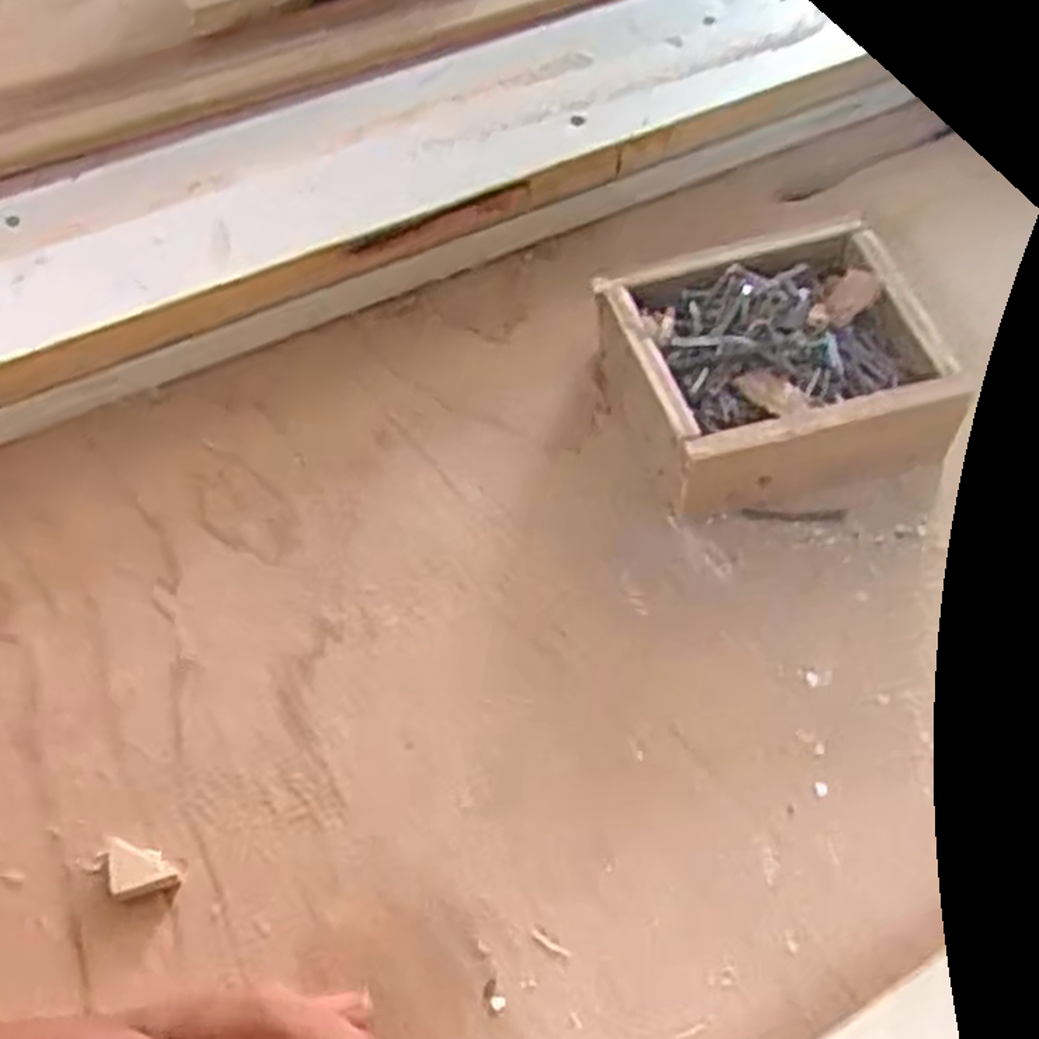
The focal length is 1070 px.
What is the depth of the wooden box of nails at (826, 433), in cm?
38.9
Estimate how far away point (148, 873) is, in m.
0.309
